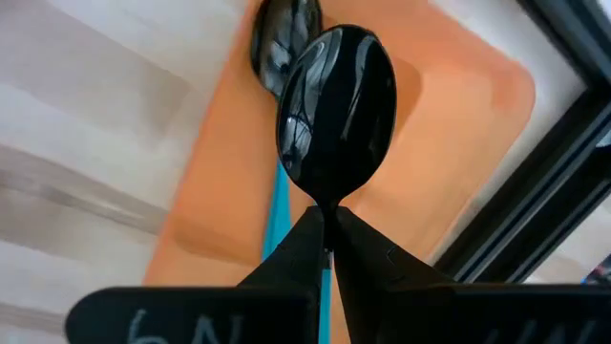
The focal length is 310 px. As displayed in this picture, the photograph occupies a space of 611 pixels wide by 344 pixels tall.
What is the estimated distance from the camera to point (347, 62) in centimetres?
8.0

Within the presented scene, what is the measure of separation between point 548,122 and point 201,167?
246 mm

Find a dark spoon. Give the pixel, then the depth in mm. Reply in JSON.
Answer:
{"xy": [336, 109], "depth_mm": 84}

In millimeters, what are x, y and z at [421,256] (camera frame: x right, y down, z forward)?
(96, 72, 254)

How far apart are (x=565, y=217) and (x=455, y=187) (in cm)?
10.8

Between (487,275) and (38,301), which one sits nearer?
(38,301)

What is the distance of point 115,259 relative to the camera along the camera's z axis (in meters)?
0.196

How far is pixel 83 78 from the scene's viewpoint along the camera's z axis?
15.2cm

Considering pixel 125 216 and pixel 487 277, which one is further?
pixel 487 277

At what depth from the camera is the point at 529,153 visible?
23.4 cm

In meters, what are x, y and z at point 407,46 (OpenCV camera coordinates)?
(0.060, -0.072, 0.181)

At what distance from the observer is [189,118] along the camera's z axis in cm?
17.1

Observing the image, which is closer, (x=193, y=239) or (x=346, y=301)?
(x=346, y=301)

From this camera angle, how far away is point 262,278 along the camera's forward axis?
6.1 cm

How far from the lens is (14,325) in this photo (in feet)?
0.655

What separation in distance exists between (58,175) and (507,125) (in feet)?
0.937

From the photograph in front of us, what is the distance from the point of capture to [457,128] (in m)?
0.211

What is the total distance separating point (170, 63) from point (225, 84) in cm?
2.9
